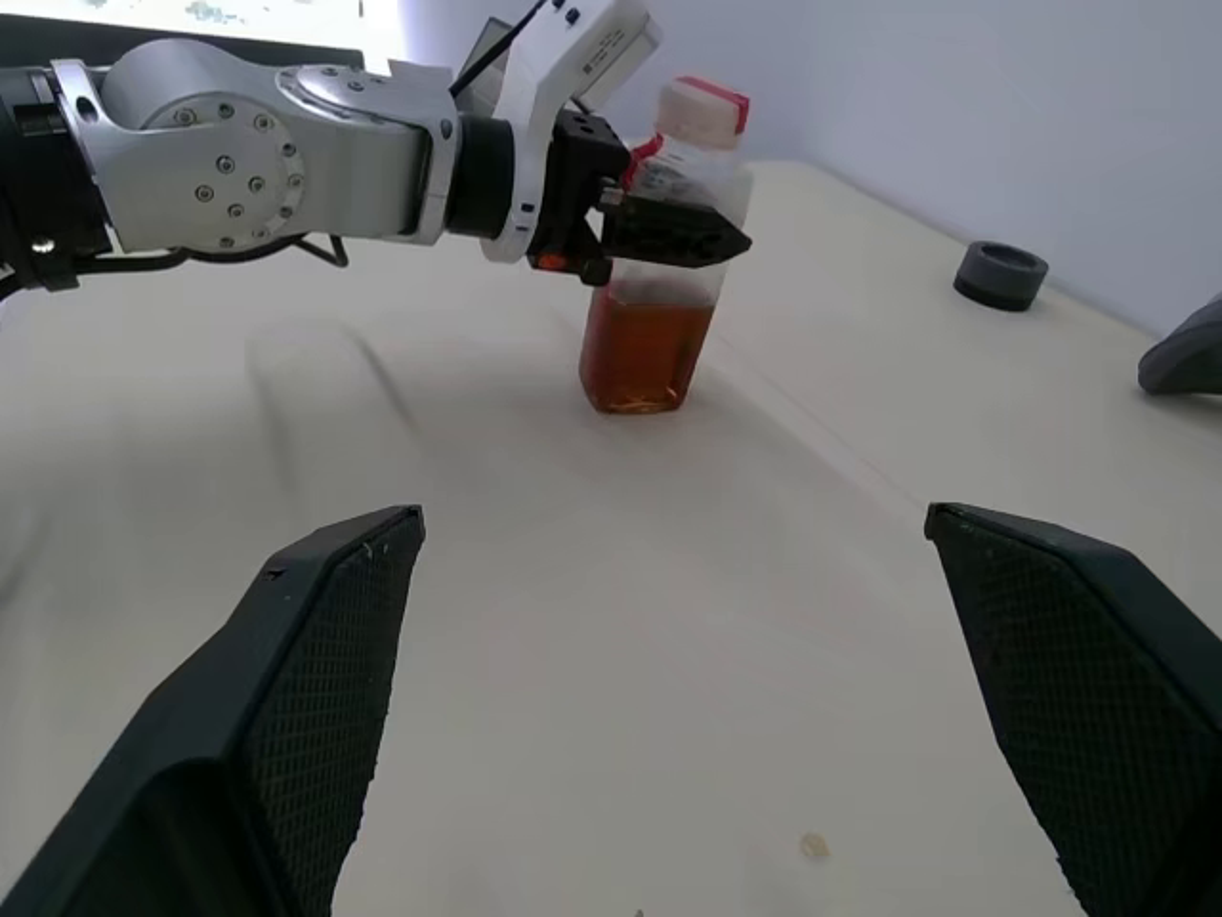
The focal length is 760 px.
Which is more close to camera, the bottle or the white cap? -> Between the bottle and the white cap, the one that comes first in depth is the white cap.
